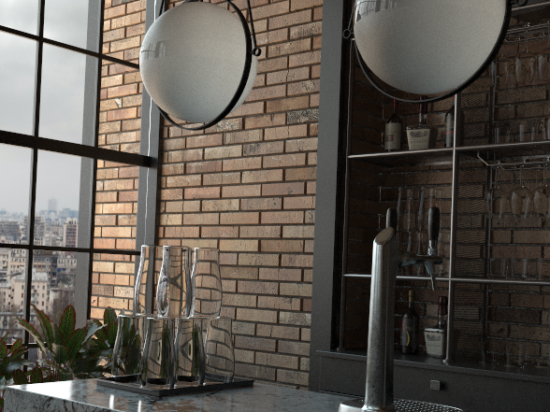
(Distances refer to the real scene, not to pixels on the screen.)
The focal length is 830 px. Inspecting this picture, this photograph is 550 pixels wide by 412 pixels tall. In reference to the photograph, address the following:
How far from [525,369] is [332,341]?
0.92 metres

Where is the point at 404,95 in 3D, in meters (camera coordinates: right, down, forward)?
(0.66, -0.56, 4.29)

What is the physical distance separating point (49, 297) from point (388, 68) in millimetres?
2890

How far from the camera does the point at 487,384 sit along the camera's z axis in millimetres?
3352

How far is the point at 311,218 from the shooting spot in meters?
4.08

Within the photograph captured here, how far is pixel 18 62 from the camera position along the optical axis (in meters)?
4.17

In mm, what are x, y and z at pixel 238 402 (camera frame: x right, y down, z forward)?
(-97, 528, 2204)

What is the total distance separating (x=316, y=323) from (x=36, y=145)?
5.53 feet

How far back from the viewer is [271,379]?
4154 millimetres

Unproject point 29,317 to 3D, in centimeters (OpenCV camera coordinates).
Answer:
(-125, 57, 415)

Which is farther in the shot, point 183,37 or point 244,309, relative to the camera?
point 244,309

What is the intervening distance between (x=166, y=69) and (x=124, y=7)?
8.67 ft

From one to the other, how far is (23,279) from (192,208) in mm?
1002

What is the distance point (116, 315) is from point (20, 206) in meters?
0.74

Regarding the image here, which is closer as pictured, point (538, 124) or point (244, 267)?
point (538, 124)

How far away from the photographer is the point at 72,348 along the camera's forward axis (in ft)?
12.3

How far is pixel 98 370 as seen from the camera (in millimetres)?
3847

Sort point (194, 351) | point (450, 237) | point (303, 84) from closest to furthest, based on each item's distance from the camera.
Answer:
point (194, 351) → point (450, 237) → point (303, 84)

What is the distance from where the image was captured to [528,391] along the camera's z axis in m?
3.24

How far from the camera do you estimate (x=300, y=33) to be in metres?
4.23

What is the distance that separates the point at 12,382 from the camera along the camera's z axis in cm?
381

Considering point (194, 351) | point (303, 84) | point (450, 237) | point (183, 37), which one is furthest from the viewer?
point (303, 84)

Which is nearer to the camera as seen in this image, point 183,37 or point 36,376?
point 183,37
